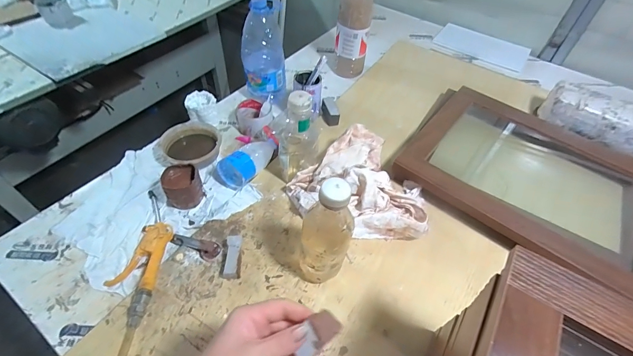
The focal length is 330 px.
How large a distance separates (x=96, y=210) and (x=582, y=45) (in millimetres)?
1388

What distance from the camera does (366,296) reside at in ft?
1.742

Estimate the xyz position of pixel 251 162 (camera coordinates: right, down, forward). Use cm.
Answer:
(-12.9, -3.0, 65.1)

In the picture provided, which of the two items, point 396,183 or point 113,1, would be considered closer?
point 396,183

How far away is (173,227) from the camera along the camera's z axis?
0.587 m

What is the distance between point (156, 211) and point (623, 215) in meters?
0.917

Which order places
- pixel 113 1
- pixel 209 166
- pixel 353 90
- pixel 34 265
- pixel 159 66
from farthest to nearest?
pixel 159 66, pixel 113 1, pixel 353 90, pixel 209 166, pixel 34 265

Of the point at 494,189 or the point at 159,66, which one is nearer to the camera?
the point at 494,189

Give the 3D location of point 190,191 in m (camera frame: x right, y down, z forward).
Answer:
(-0.232, 0.025, 0.604)

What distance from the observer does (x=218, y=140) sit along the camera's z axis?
710 millimetres

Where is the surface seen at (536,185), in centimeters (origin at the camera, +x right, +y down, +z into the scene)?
(48.2, 1.6, 71.5)

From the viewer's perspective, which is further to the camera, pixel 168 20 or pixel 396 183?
pixel 168 20

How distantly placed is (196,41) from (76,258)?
137.3 centimetres

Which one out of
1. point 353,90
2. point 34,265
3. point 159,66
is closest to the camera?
point 34,265

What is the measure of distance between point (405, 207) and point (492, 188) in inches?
9.36

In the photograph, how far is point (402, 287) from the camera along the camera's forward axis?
1.776 ft

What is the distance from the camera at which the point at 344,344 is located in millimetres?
486

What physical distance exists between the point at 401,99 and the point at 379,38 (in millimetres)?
407

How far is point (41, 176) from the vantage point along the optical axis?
1.653 m

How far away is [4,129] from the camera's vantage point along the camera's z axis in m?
0.836

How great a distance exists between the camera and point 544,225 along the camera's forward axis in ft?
1.889

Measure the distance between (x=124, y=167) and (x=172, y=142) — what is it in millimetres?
107

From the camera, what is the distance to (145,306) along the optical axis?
0.493 metres
